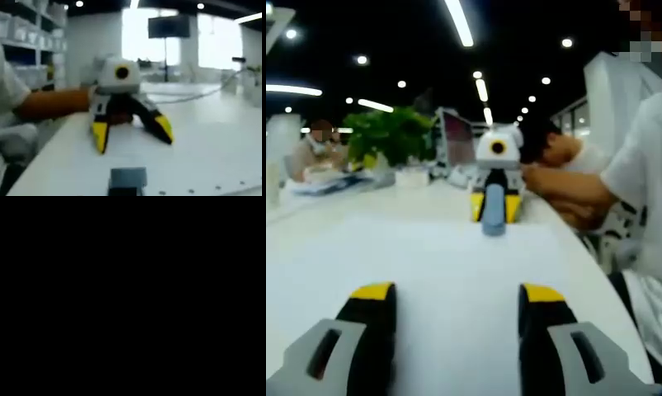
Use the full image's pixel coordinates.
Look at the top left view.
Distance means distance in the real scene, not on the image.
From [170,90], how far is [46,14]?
2.585 meters

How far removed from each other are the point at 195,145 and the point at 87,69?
15.018ft

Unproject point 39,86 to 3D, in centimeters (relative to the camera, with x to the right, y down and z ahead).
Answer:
(-123.8, -18.6, 218.2)

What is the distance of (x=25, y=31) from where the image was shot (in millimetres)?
1729

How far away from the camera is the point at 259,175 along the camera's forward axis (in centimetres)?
14.3

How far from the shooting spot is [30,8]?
5.982ft

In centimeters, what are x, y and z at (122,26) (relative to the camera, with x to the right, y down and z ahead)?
(-20.9, -191.5, 446.6)

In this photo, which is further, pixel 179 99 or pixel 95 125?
pixel 179 99

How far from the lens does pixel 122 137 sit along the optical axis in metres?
0.271

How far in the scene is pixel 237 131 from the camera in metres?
0.280

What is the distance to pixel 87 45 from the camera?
14.865 feet

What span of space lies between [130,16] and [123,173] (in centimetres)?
486.8

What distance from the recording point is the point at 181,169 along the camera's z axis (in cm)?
17.5

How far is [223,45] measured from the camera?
442.6 centimetres

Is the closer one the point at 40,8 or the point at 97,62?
the point at 97,62

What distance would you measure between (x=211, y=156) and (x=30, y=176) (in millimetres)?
220

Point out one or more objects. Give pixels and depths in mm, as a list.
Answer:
- paper (200,162): 187 mm

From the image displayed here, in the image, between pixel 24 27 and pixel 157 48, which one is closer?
pixel 24 27
